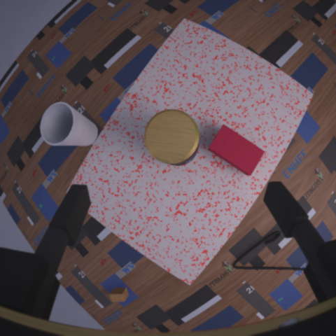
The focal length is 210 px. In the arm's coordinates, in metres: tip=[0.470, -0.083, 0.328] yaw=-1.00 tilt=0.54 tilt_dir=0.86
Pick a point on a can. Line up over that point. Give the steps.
Can: pixel (172, 137)
Where the gripper would land: (191, 177)
Offset right in the picture ≈ -0.023 m
Offset up in the picture ≈ 0.055 m
Picture right, in the arm's axes = (cos(yaw), sin(yaw)) = (cos(-1.00), sin(-1.00)) = (0.540, -0.841)
Picture up, in the arm's axes = (-sin(yaw), cos(yaw)) = (0.841, 0.540)
Move = offset right · picture right + offset up · picture up = -0.023 · (0.540, -0.841) + 0.055 · (0.841, 0.540) = (0.034, 0.049) m
New position = tip + move = (0.470, -0.083) + (0.034, 0.049) = (0.504, -0.034) m
Distance to move = √(0.034² + 0.049²) = 0.060 m
Lined up to begin with (within 0.02 m)? 0.060 ≥ 0.02, so no
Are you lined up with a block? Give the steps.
Block: pixel (236, 150)
Where the gripper would land: (191, 177)
Offset right in the picture ≈ 0.074 m
Offset up in the picture ≈ 0.044 m
Picture right, in the arm's axes = (cos(yaw), sin(yaw)) = (cos(-1.00), sin(-1.00)) = (0.540, -0.841)
Picture up, in the arm's axes = (-sin(yaw), cos(yaw)) = (0.841, 0.540)
Move = offset right · picture right + offset up · picture up = 0.074 · (0.540, -0.841) + 0.044 · (0.841, 0.540) = (0.077, -0.038) m
New position = tip + move = (0.470, -0.083) + (0.077, -0.038) = (0.547, -0.121) m
Distance to move = √(0.077² + (-0.038)²) = 0.086 m
Lined up (within 0.02 m)? 0.086 ≥ 0.02, so no
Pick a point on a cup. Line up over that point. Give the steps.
Cup: pixel (63, 124)
Where the gripper would land: (191, 177)
Offset right in the picture ≈ -0.234 m
Offset up in the picture ≈ 0.100 m
Picture right, in the arm's axes = (cos(yaw), sin(yaw)) = (cos(-1.00), sin(-1.00)) = (0.540, -0.841)
Picture up, in the arm's axes = (-sin(yaw), cos(yaw)) = (0.841, 0.540)
Move = offset right · picture right + offset up · picture up = -0.234 · (0.540, -0.841) + 0.100 · (0.841, 0.540) = (-0.042, 0.251) m
New position = tip + move = (0.470, -0.083) + (-0.042, 0.251) = (0.428, 0.168) m
Distance to move = √((-0.042)² + 0.251²) = 0.254 m
Lined up to begin with (within 0.02 m)? 0.254 ≥ 0.02, so no
